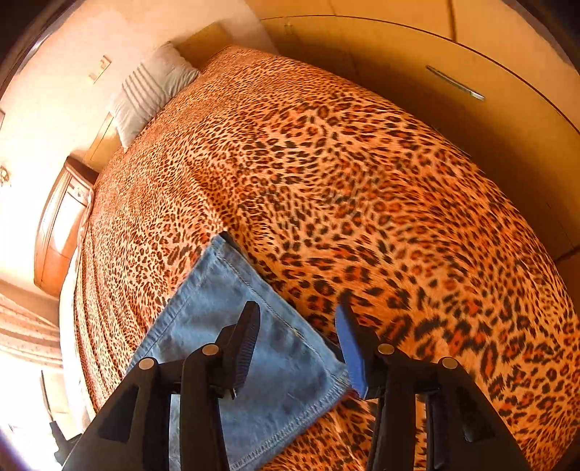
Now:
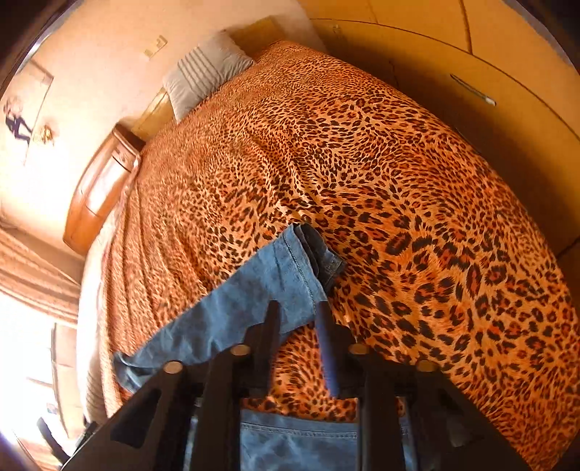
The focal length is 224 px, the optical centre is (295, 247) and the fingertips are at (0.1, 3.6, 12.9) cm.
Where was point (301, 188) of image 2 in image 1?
[254, 253]
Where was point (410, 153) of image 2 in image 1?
[401, 185]
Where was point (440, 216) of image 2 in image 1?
[450, 283]
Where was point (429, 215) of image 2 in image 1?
[436, 284]
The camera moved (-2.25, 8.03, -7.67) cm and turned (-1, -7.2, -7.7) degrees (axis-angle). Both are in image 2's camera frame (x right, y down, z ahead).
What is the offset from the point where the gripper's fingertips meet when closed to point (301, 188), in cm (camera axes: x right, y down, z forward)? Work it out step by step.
Match in image 1: (254, 253)
Lens distortion: small
Corrected for the turn = (254, 253) rotated by (1, 7.2, 7.7) degrees = (282, 245)
Parallax in y = 245 - 188 = 57 px
Pixels from centre = 245 - 247 = -2 px
Depth = (focal length * move down - pixels from centre * move ahead) / parallax = (224 * 8.03 - (-2) * (-7.67)) / 57 = (1798.72 - 15.34) / 57 = 1783.38 / 57 = 31.3 cm
Right of the camera: about 0.9 cm
Down from the camera: about -8.4 cm
From the fingertips = (right, down, depth) - fingertips = (0.9, -8.4, 31.3) - (0.1, 3.6, 12.9) = (0.8, -12.0, 18.4) cm
Between the fingers? no
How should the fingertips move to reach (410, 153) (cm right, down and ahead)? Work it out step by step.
Match in image 1: (401, 185)
Lens distortion: too large to triangulate
Depth: about 25.4 cm
Right of the camera: about 15.6 cm
Down from the camera: about -12.8 cm
From the fingertips = (right, down, depth) - fingertips = (15.6, -12.8, 25.4) - (0.1, 3.6, 12.9) = (15.5, -16.4, 12.5) cm
Between the fingers? no
